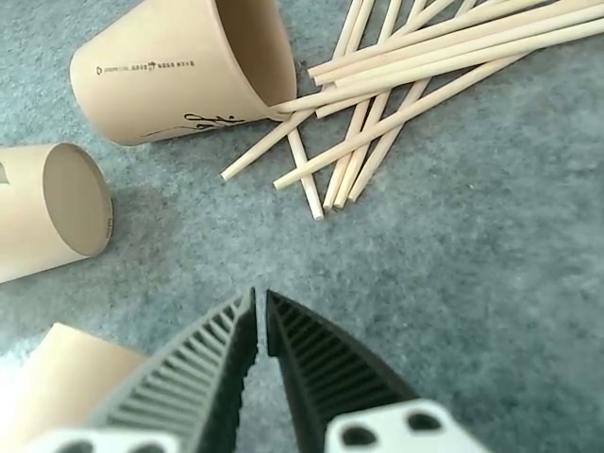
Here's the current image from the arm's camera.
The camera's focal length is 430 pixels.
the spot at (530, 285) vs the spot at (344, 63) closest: the spot at (530, 285)
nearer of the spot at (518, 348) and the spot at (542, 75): the spot at (518, 348)
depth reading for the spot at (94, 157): 20.0 centimetres
